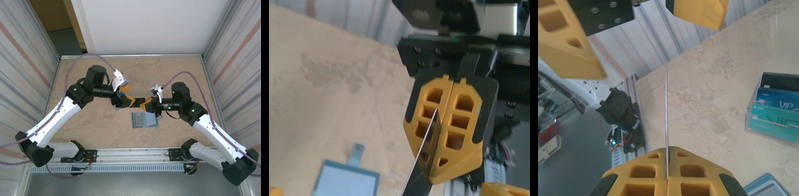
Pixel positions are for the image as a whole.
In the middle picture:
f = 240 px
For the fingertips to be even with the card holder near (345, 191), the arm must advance 22.7 centimetres.
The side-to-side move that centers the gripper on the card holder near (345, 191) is 5.7 centimetres left.
